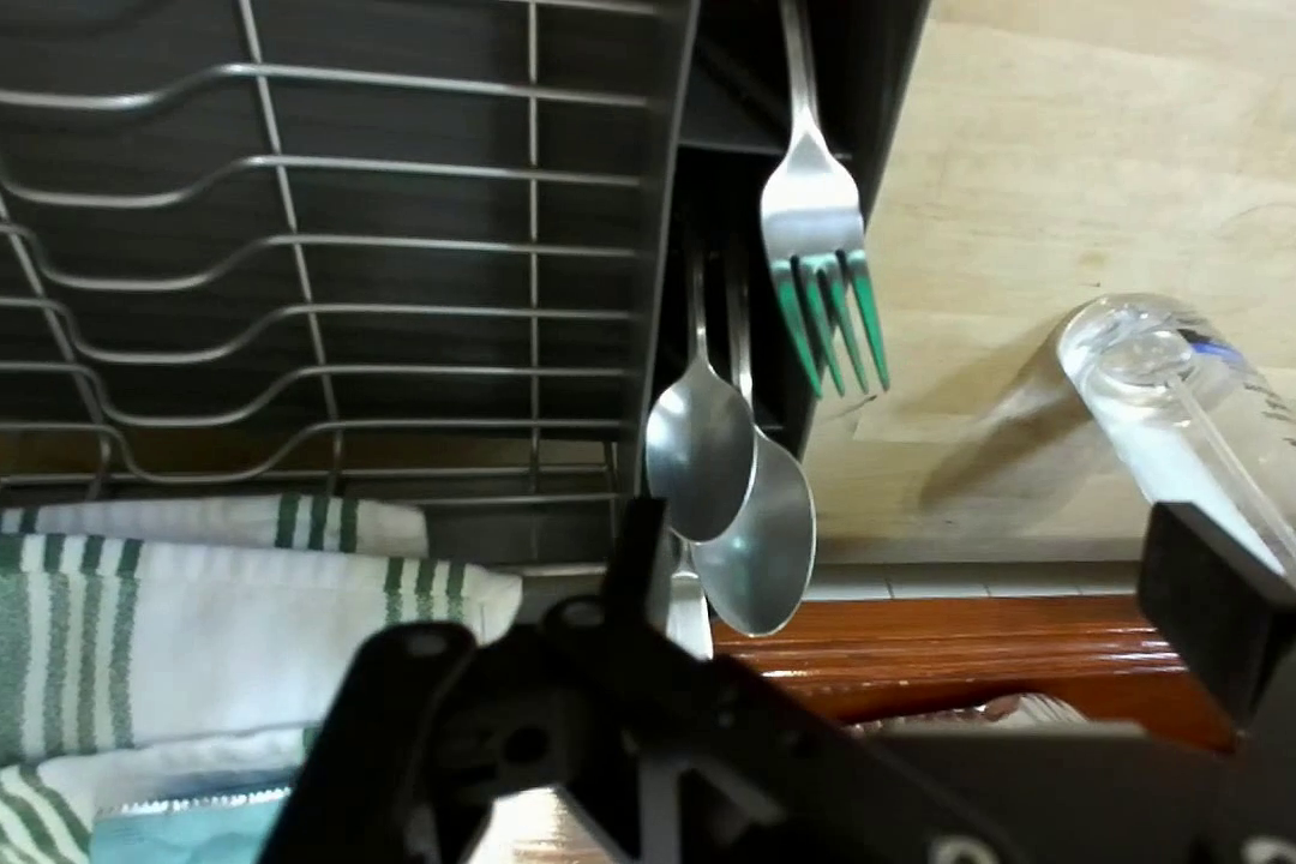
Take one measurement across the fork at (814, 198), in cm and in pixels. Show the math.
Actual size ~ 2.5 cm
Opposite edges: (761, 207), (857, 191)
Apparent size = sqrt((857 - 761)**2 + (207 - 191)**2) = 97 px
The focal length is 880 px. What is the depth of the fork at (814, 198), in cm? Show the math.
Depth = focal length * actual size / apparent size = 880 * 2.5 / 97 = 22.7 cm
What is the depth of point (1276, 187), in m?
0.436
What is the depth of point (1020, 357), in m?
0.487
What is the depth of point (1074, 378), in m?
0.477
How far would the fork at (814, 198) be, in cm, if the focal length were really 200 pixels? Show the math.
Depth = focal length * actual size / apparent size = 200 * 2.5 / 97 = 5.2 cm
